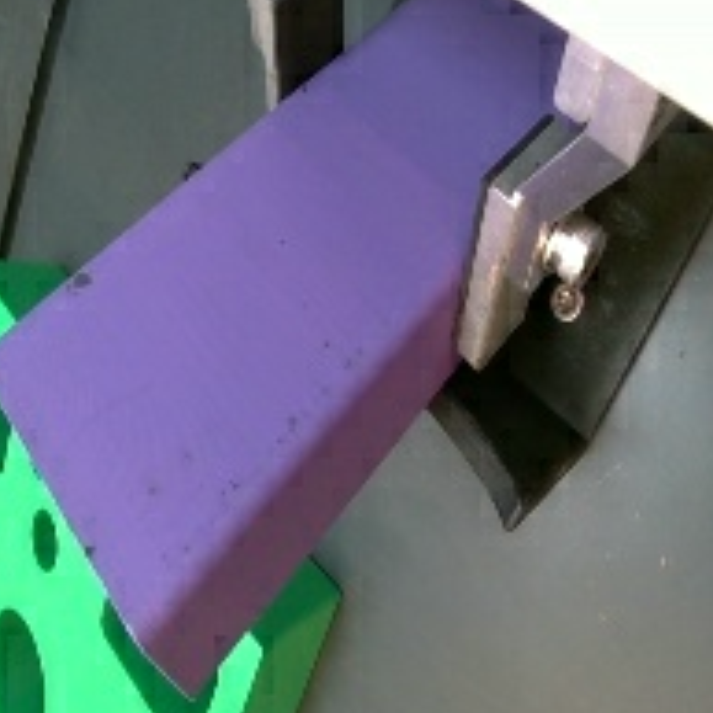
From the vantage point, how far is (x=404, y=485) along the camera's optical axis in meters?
0.221

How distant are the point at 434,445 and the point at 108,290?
125 mm

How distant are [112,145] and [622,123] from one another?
0.913ft

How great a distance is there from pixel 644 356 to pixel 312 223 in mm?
108

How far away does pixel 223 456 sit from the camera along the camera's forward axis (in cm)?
11.1

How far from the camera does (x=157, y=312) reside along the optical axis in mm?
125

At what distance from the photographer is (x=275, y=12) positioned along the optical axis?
14.7 centimetres

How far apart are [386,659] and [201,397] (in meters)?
0.145

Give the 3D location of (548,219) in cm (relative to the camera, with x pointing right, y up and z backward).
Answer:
(3.9, 2.1, -11.8)

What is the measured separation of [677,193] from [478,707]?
145mm

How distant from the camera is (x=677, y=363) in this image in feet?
0.561

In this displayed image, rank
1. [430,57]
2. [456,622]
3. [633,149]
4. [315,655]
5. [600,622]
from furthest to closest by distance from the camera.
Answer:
[315,655] > [456,622] > [600,622] > [430,57] > [633,149]

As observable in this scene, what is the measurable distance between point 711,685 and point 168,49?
29.4cm

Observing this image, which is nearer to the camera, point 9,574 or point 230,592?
point 230,592

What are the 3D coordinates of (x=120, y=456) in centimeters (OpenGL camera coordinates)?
(-4.5, -1.4, -11.1)

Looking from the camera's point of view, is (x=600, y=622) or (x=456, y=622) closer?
(x=600, y=622)

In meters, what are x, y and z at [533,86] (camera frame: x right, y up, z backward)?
(0.049, 0.056, -0.159)

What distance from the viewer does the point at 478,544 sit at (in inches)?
8.11

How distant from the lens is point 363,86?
0.518 ft

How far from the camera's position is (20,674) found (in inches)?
12.08

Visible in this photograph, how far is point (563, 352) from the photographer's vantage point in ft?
0.594

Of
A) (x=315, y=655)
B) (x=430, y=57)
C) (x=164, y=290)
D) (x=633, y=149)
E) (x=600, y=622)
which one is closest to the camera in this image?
(x=633, y=149)

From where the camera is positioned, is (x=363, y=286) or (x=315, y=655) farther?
(x=315, y=655)
